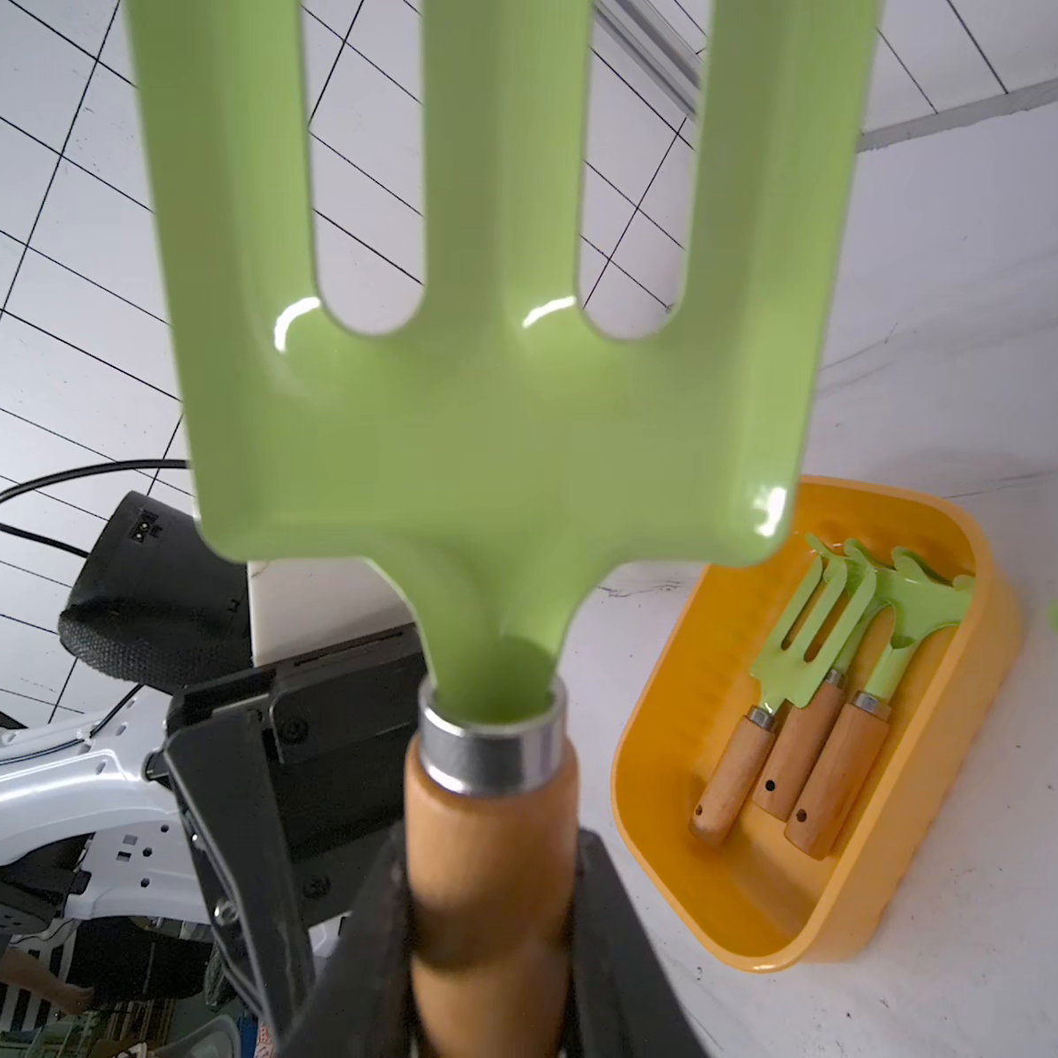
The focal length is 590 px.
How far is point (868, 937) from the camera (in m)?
0.30
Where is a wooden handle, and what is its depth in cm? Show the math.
Pixel: (495, 949)
Endpoints: (411, 898), (570, 902)
Apparent size = sqrt((570 - 411)**2 + (902 - 898)**2) = 159 px
Actual size ~ 1.9 cm
Depth = focal length * actual size / apparent size = 590 * 1.9 / 159 = 7.1 cm
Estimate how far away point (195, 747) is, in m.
0.14
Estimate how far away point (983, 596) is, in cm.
26.8
